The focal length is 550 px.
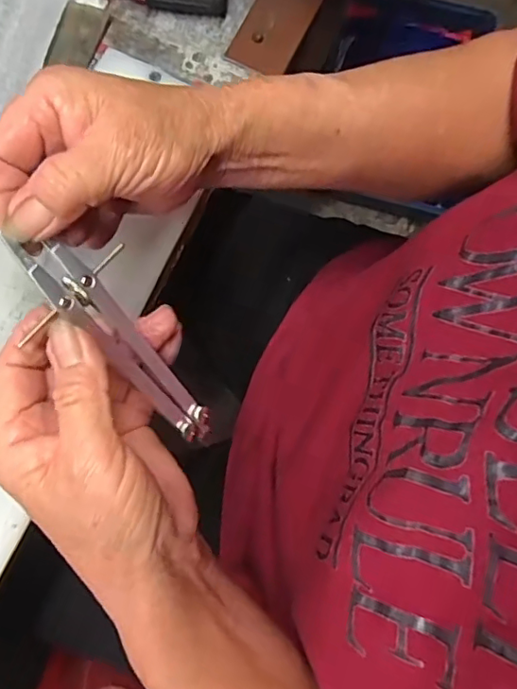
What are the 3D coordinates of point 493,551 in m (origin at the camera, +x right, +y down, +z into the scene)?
(0.068, 0.061, 0.179)

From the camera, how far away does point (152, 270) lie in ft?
0.981

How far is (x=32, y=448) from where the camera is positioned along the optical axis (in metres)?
0.197

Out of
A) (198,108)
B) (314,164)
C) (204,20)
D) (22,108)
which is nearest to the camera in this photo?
(22,108)

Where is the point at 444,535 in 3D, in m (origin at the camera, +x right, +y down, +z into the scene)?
(0.058, 0.061, 0.190)

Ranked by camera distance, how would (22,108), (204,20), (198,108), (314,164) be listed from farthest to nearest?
(204,20) > (314,164) > (198,108) > (22,108)

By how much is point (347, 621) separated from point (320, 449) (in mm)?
79

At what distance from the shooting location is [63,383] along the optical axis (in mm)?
194

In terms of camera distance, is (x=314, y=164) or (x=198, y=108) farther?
(x=314, y=164)

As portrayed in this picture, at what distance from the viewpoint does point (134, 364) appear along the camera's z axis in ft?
0.746

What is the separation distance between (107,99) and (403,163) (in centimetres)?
15.4

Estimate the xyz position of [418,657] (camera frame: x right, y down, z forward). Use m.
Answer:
(0.049, 0.099, 0.189)

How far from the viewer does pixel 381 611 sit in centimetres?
20.1

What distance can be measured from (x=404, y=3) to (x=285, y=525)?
1.175 metres

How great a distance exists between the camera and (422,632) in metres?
0.190

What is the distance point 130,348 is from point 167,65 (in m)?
0.205

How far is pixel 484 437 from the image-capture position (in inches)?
7.05

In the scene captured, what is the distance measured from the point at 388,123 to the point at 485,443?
16.1cm

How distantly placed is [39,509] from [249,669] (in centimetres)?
10.1

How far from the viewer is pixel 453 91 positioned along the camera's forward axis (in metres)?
0.270

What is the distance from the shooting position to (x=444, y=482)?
18.7 centimetres

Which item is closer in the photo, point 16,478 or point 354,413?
point 16,478

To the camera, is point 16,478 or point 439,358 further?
point 439,358
